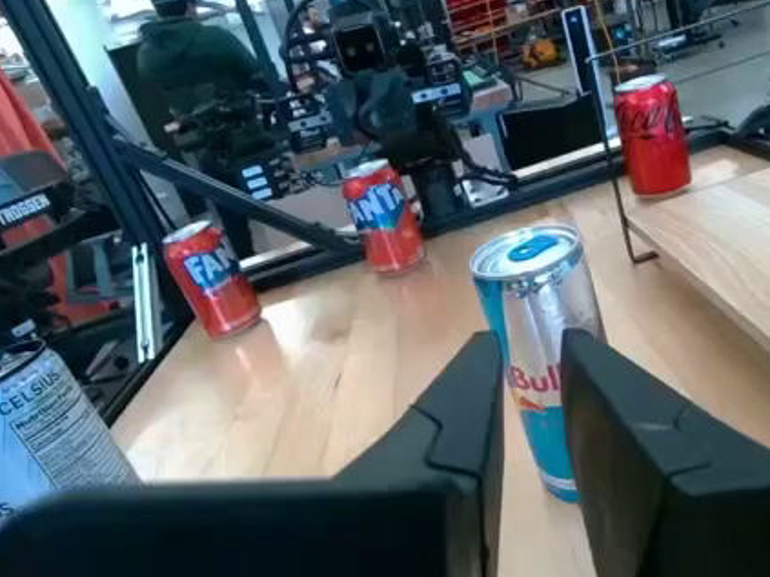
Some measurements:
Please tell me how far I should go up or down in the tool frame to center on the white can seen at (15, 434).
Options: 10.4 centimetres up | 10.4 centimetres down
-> 10.4 centimetres down
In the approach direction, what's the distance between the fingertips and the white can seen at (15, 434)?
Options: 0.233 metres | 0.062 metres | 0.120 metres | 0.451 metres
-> 0.120 metres
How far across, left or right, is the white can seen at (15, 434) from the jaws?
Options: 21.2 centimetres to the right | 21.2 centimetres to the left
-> 21.2 centimetres to the left
